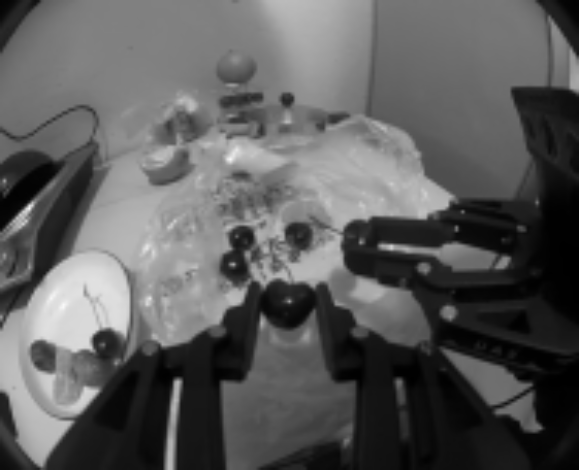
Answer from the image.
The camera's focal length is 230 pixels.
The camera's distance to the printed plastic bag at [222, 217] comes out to 264 mm.
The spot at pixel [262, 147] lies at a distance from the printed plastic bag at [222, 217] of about 98 mm.
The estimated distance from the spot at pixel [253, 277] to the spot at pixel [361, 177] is 169 mm.
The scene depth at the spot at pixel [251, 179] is 237 mm.
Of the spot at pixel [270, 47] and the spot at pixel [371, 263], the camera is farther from the spot at pixel [270, 47].
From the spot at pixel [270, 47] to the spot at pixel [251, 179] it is 561 mm.
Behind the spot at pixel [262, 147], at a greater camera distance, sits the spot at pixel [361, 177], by 38 mm.
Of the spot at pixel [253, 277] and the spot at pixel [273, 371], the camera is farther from the spot at pixel [253, 277].
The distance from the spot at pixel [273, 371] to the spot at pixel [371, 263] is 103 mm.
